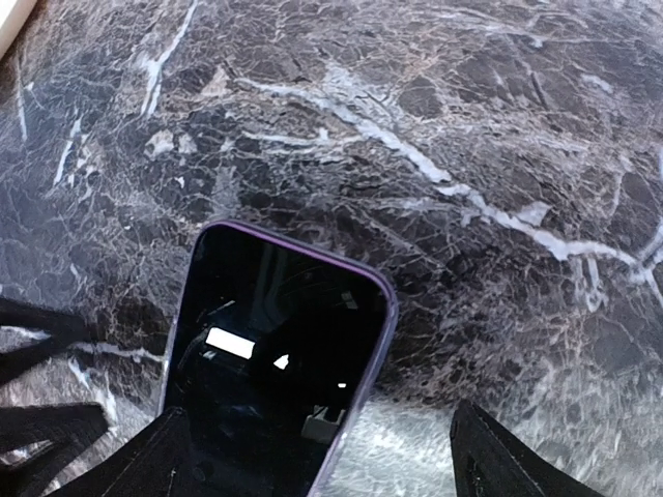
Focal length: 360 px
Getting the TCP in line with the phone takes 1.5 centimeters left and 0.9 centimeters up.
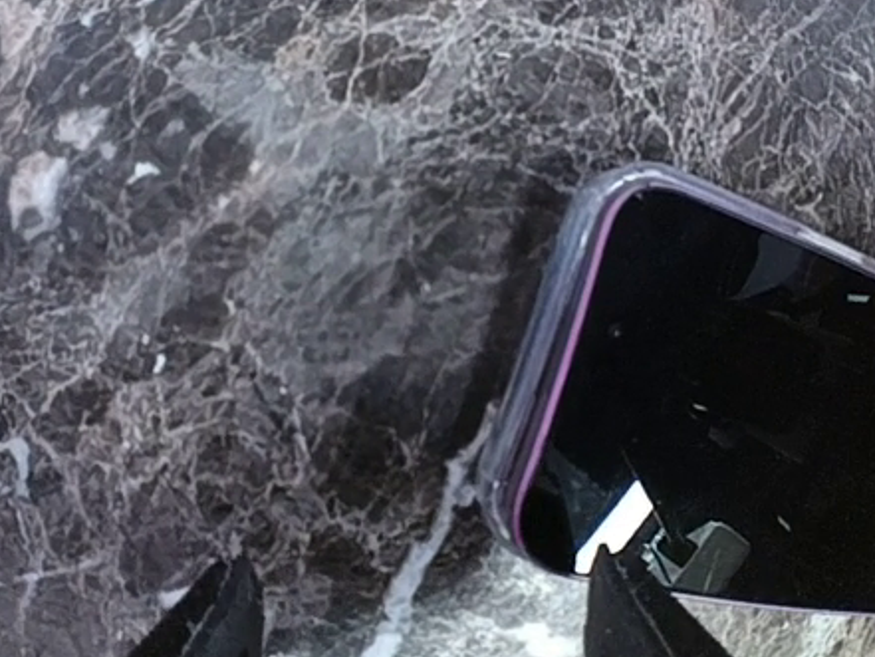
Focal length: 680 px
Getting the TCP in line with the phone at <749, 409> takes 5.9 centimeters right and 1.3 centimeters up.
